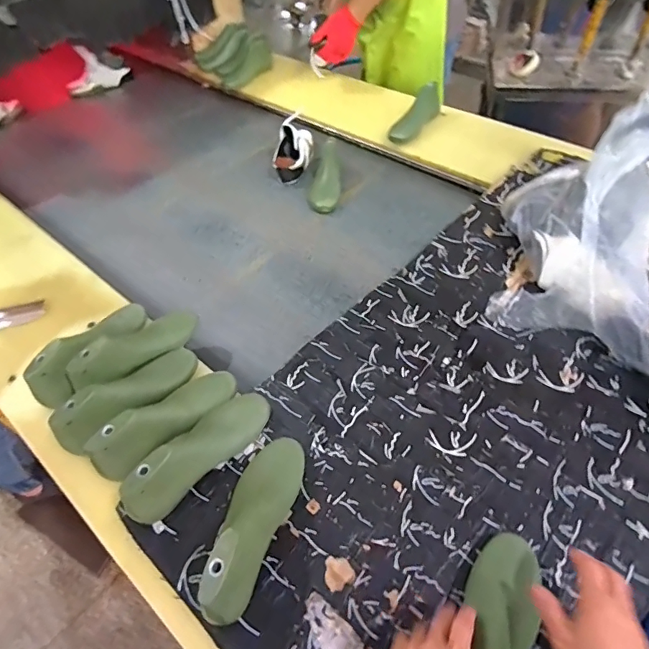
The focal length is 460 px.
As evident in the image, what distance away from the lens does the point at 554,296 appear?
2.549 feet

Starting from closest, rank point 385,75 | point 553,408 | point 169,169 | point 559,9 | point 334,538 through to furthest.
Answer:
point 334,538 < point 553,408 < point 169,169 < point 385,75 < point 559,9

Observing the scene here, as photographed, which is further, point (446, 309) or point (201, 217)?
point (201, 217)

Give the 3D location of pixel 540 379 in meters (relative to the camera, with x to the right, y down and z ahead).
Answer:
(0.337, 0.086, 0.710)

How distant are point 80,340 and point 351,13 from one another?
1117 mm

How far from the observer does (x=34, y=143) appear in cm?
132.1

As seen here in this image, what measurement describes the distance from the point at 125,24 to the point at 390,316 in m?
1.219

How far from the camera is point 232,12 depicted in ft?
5.322

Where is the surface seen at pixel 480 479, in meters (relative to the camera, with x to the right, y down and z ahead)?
(0.211, 0.210, 0.615)

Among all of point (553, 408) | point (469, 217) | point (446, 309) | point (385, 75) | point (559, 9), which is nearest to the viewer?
point (553, 408)

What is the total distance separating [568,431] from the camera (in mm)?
654

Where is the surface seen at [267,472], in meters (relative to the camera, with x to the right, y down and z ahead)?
(-0.073, 0.190, 0.583)

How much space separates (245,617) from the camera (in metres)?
0.520

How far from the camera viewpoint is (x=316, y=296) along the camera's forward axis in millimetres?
930

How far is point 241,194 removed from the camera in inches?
45.55

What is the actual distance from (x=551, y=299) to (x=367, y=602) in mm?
559

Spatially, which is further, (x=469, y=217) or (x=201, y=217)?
(x=201, y=217)

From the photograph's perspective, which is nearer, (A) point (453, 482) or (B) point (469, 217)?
(A) point (453, 482)

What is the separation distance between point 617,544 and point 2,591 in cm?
144.8

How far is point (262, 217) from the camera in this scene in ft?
3.596

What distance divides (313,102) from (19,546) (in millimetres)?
1553

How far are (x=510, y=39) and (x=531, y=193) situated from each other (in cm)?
107.6

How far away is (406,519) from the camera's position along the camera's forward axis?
0.586 meters
